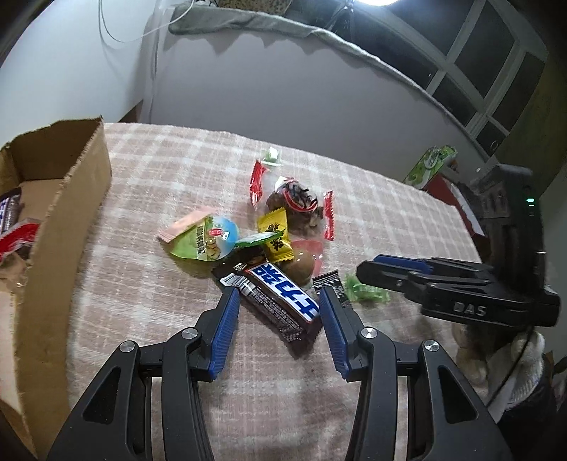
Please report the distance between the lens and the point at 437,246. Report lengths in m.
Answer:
0.273m
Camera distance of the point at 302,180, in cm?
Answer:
24.4cm
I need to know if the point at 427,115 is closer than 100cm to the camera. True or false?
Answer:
True
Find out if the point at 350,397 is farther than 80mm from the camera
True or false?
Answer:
True
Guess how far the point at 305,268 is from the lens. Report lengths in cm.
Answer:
15.9cm
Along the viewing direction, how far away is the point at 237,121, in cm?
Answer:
63.0cm
